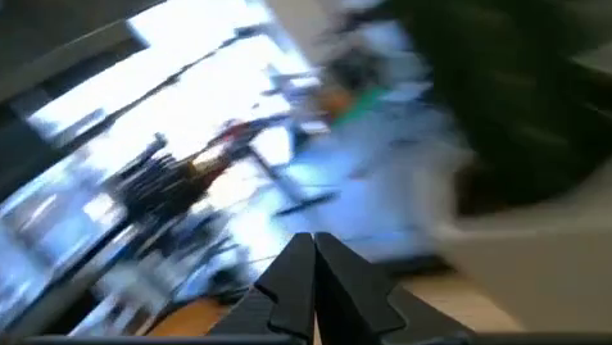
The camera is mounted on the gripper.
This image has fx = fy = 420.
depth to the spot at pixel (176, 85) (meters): 3.01
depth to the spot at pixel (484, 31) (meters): 0.18
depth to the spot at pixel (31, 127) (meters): 2.56
